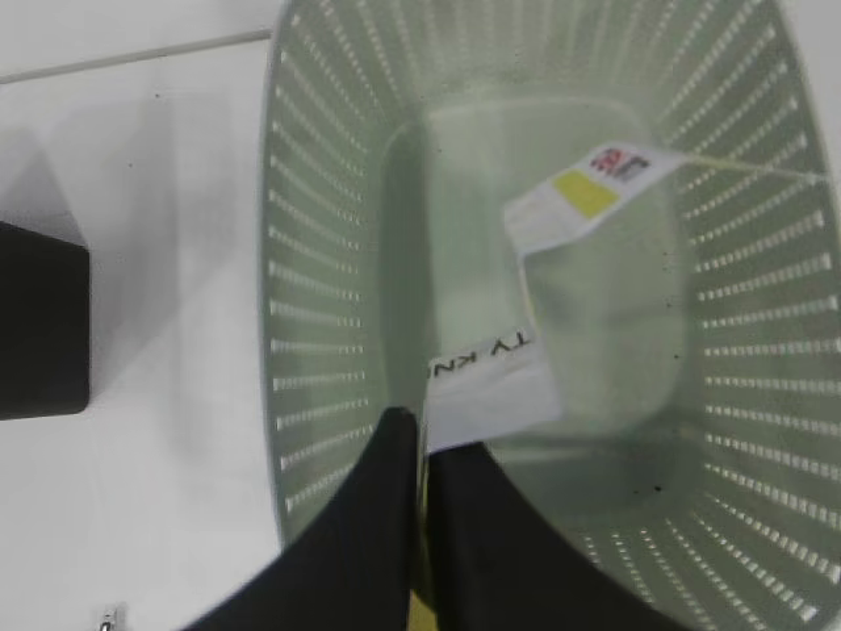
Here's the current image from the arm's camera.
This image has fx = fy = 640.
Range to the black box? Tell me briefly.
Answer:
10.5 in.
